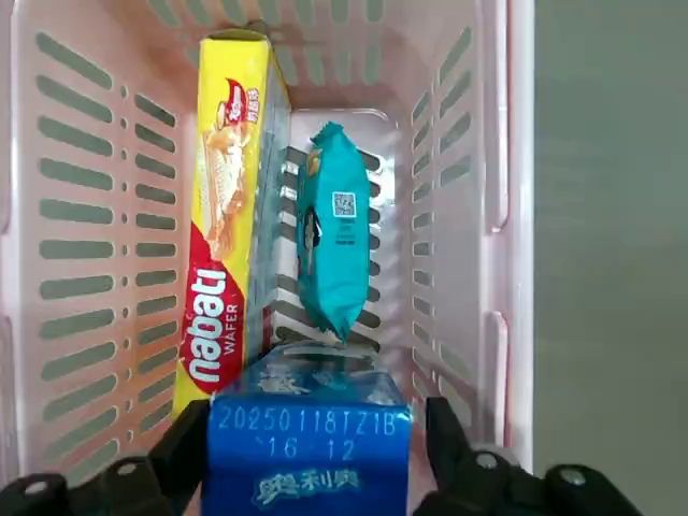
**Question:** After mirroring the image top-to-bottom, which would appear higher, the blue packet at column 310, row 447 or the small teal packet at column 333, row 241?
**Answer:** The blue packet

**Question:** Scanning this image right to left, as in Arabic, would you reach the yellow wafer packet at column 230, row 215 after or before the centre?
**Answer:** After

